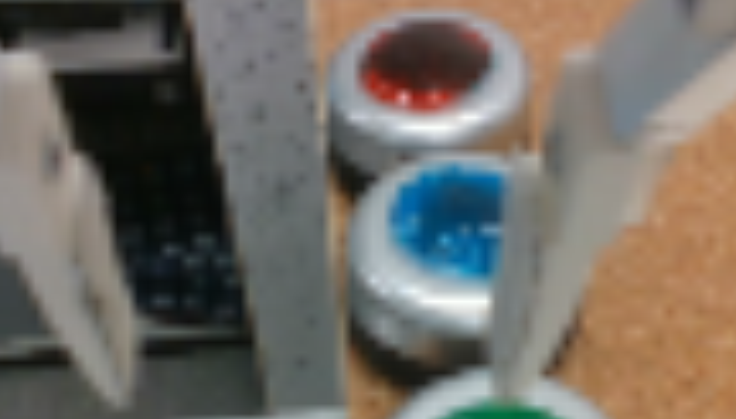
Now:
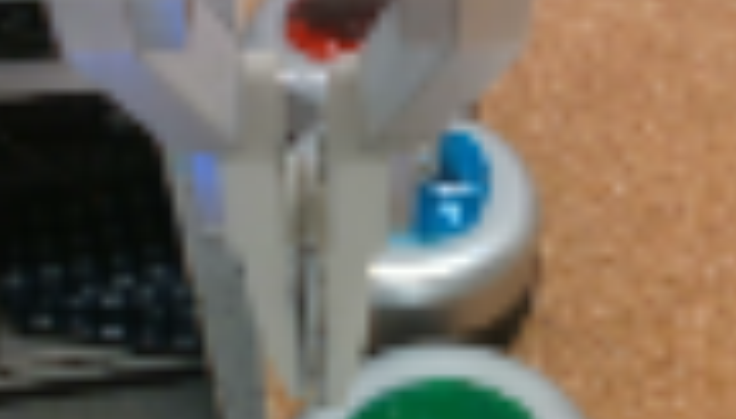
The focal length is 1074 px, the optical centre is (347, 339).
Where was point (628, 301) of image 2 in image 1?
[662, 326]
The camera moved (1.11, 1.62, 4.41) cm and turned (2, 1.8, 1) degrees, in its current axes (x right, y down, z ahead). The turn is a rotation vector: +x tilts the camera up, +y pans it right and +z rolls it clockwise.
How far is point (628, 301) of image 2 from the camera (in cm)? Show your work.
Match in image 1: (662, 326)
Lens distortion: small
With the camera's turn undone = (662, 326) rotated by (-2, -1.8, -1) degrees = (626, 358)
Disparity in y = 358 - 301 = 57 px
Pixels from centre = 358 - 339 = 19 px
Depth = (focal length * move down - pixels from centre * move ahead) / disparity = (1074 * 1.62 - 19 * 4.41) / 57 = (1739.88 - 83.79) / 57 = 1656.09 / 57 = 29.1 cm
